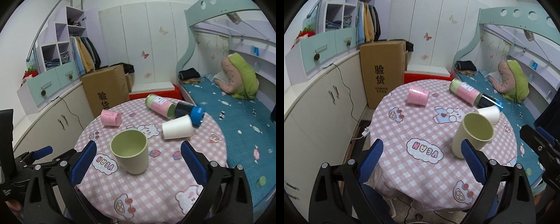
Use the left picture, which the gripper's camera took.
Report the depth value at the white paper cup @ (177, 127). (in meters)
about 0.295 m
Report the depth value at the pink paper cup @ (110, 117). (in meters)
about 0.402 m
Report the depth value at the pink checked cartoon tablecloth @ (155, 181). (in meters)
about 0.222 m
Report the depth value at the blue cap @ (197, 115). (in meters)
about 0.322 m
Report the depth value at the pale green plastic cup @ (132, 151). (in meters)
about 0.264 m
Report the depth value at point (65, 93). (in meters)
about 0.853 m
